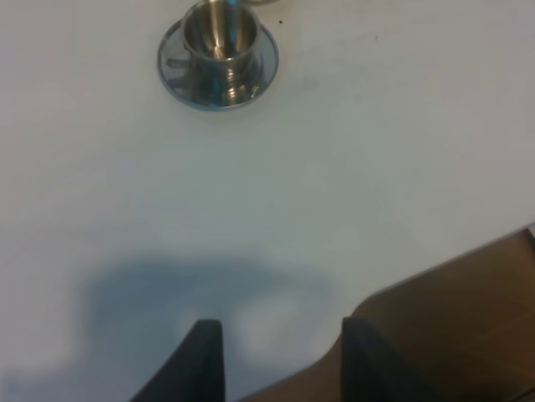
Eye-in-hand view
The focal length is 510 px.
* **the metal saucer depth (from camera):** 37.0 cm
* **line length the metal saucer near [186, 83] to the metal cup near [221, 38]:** 4.0 cm
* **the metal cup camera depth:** 36.4 cm
